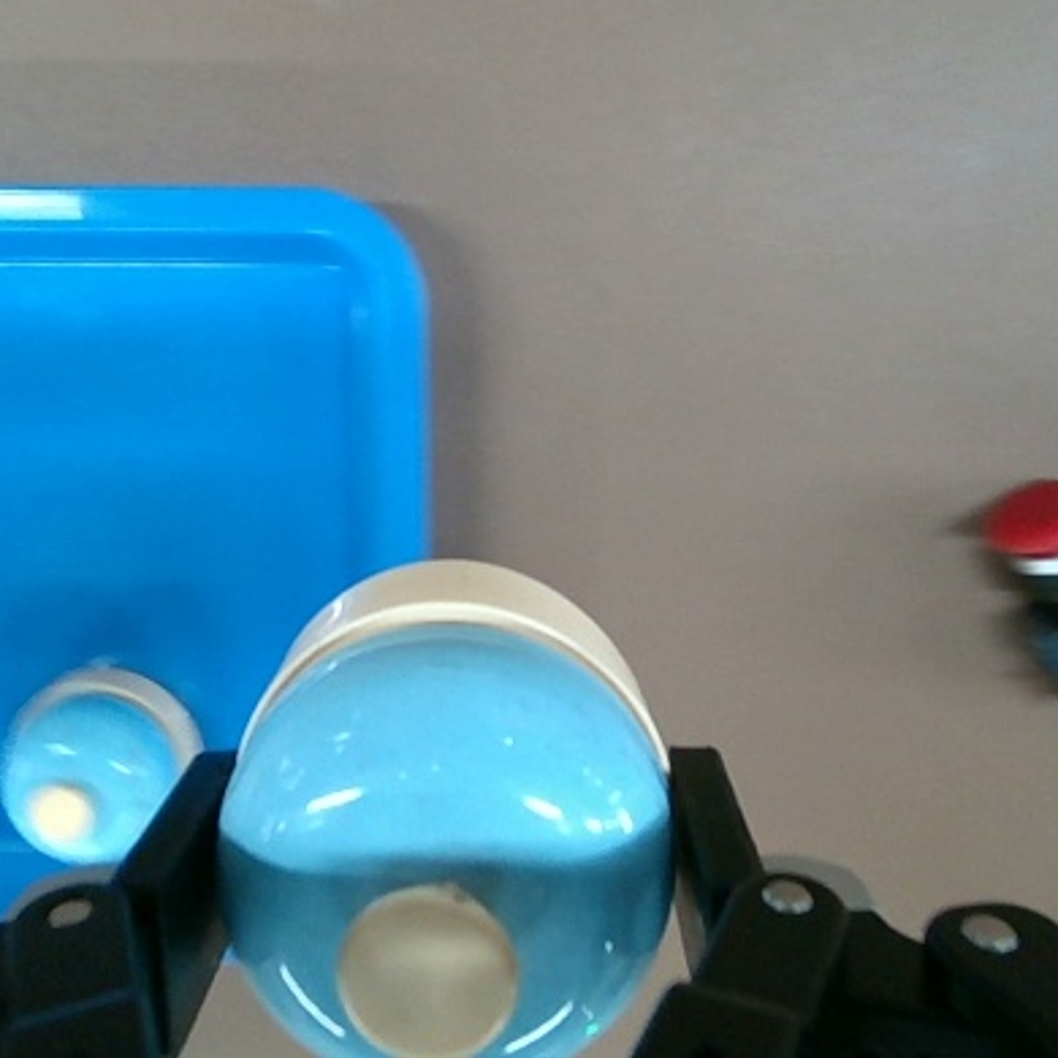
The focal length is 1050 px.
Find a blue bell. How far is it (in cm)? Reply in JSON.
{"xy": [443, 836], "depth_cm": 11.6}
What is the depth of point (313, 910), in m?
0.117
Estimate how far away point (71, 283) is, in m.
0.352
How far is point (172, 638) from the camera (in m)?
0.373
